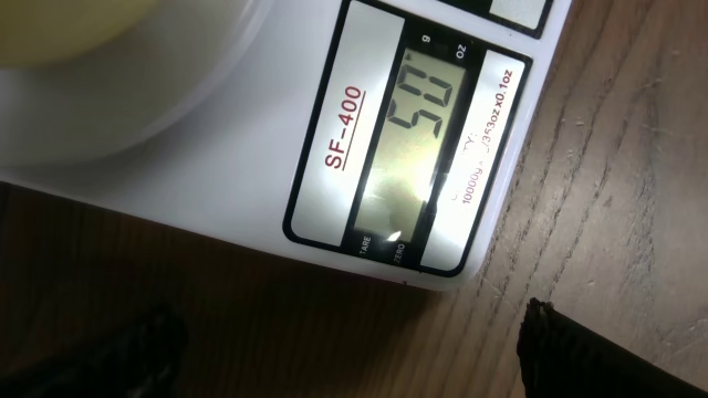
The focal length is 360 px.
<question>Camera-to-pale-yellow bowl at <52, 29> range?</question>
<answer>7.4 cm</answer>
<question>Which way, and how far, should the hand shift sideways to be centered on the pale-yellow bowl at <52, 29>?</question>
<answer>Left 6.2 cm</answer>
<question>Must the jaws be moved left so they line up with the display at <428, 82>?</question>
<answer>No</answer>
<question>how much to nudge the hand left or right for the white scale at <335, 166></question>
<answer>Left 0.5 cm</answer>
